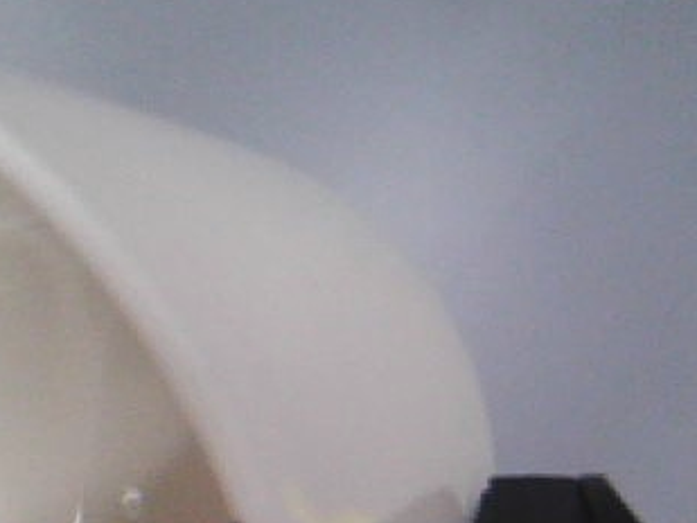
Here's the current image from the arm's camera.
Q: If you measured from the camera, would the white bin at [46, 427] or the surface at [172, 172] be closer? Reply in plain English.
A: Weighing the white bin at [46, 427] against the surface at [172, 172] for camera distance, the nearer is the surface at [172, 172].
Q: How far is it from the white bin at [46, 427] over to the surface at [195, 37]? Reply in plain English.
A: Between the white bin at [46, 427] and the surface at [195, 37], the distance is 152.5 centimeters.
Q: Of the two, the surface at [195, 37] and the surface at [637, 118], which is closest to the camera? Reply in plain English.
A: Out of the surface at [195, 37] and the surface at [637, 118], closest to the camera is the surface at [637, 118].
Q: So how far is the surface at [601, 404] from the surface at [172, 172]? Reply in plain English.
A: Going straight from the surface at [601, 404] to the surface at [172, 172] covers 117.7 centimeters.
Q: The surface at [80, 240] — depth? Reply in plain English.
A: The z-distance from the camera to the surface at [80, 240] is 9.1 centimeters.
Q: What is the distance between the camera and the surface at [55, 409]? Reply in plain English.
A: The surface at [55, 409] sits 18.3 centimeters from the camera.
